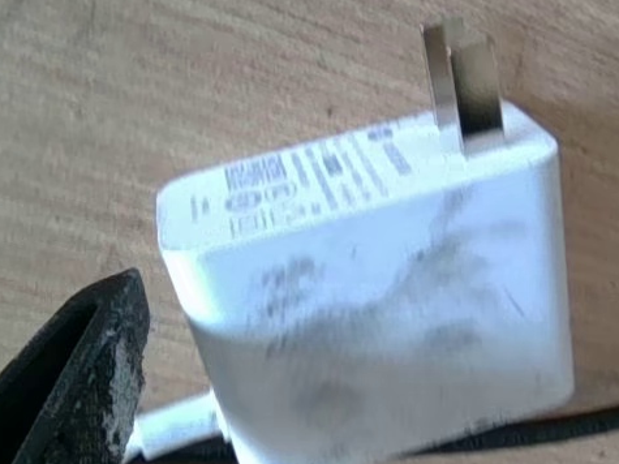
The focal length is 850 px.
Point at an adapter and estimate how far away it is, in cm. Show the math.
Location: (373, 296)
Edge pixels: (185, 312), (560, 198)
Span in the image = √((560 − 185)² + (312 − 198)²) = 392 px
Physical span ≈ 5.5 cm
Distance from the camera = focal length × physical span ÷ span in the image = 850 × 5.5 ÷ 392 = 11.9 cm
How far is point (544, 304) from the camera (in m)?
0.13
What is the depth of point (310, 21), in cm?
14.3
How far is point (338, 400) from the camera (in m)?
0.13
